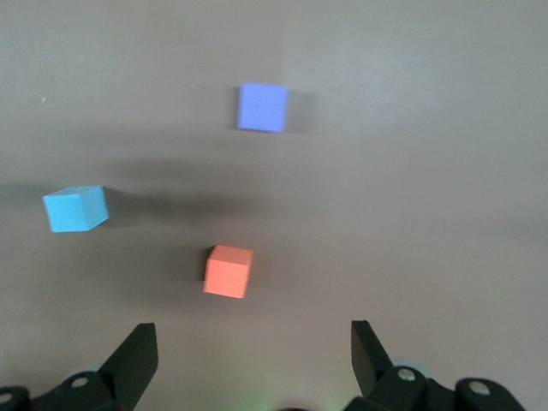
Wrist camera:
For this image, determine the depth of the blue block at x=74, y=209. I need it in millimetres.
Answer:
Roughly 499 mm from the viewpoint.
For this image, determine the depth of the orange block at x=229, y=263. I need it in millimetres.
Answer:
Roughly 523 mm from the viewpoint.
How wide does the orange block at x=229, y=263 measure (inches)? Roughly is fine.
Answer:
Close to 3 in.
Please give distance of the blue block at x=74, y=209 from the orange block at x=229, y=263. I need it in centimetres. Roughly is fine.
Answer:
25 cm
